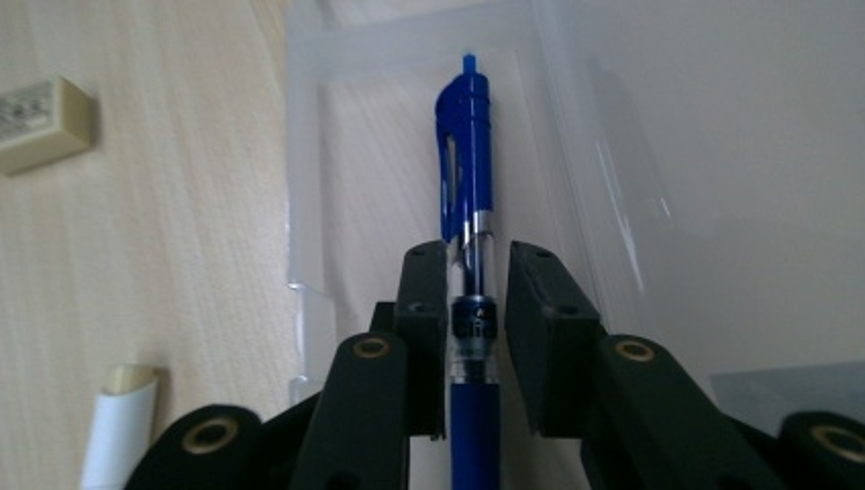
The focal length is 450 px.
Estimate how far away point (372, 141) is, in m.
0.139
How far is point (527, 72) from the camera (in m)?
0.140
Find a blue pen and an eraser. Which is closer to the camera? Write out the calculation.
Blue pen: pixel (464, 99), depth ≈ 10.8 cm
Eraser: pixel (45, 109), depth ≈ 14.0 cm
Comparison: 10.8 < 14.0
Closer to the camera: blue pen
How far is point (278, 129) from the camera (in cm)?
14.4
